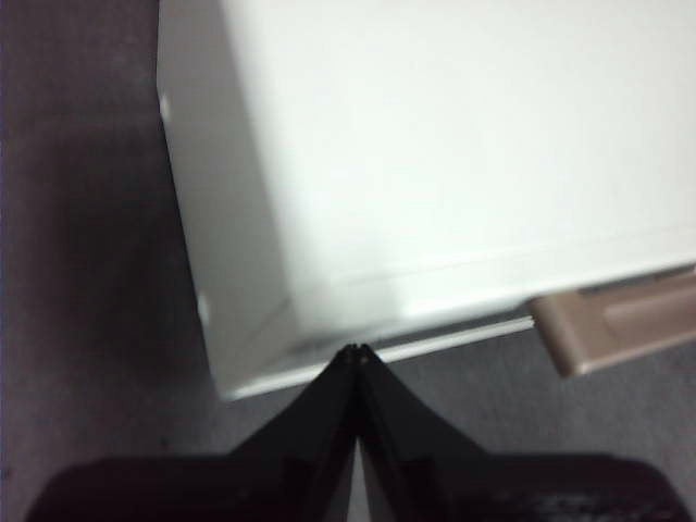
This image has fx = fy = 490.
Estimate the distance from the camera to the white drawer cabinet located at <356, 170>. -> Approximately 14.0 cm
